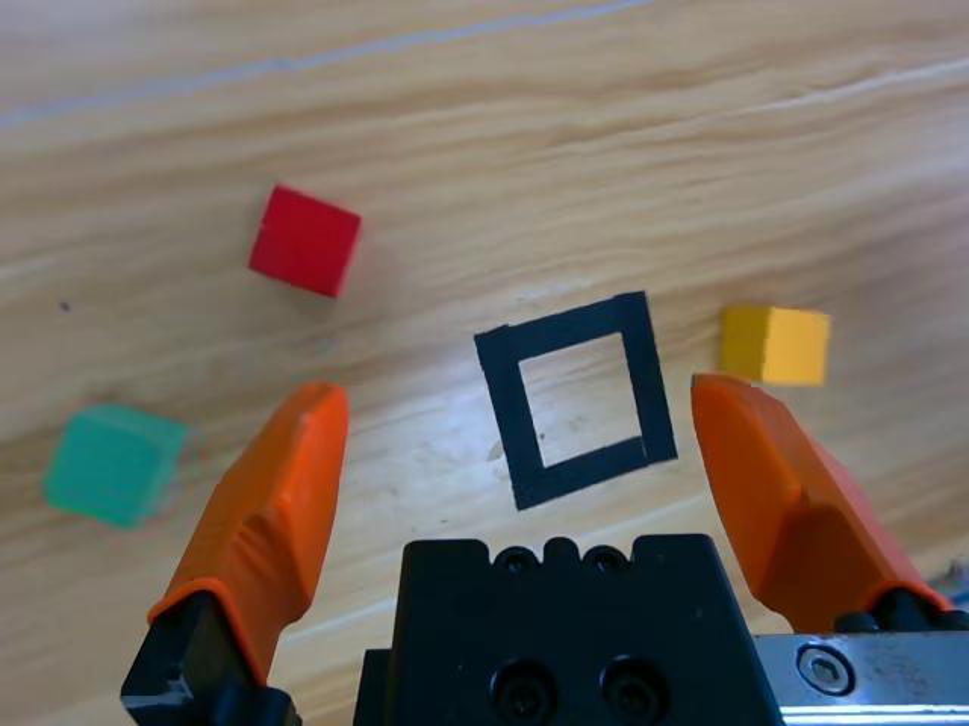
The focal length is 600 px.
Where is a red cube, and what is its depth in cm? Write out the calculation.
Pixel: (305, 239)
Opposite edges: (260, 226), (352, 258)
Apparent span = sqrt((352 - 260)**2 + (258 - 226)**2) = 97 px
Physical span ~ 4.1 cm
Depth = focal length * physical span / apparent span = 600 * 4.1 / 97 = 25.4 cm
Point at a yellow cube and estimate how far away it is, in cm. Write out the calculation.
Pixel: (774, 344)
Opposite edges: (769, 382), (776, 307)
Apparent span = sqrt((776 - 769)**2 + (382 - 307)**2) = 75 px
Physical span ~ 4.0 cm
Depth = focal length * physical span / apparent span = 600 * 4.0 / 75 = 32.0 cm
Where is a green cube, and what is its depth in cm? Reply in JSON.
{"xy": [114, 465], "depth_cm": 25.6}
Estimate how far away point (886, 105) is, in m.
0.360
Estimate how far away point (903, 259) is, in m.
0.373
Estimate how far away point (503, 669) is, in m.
0.064
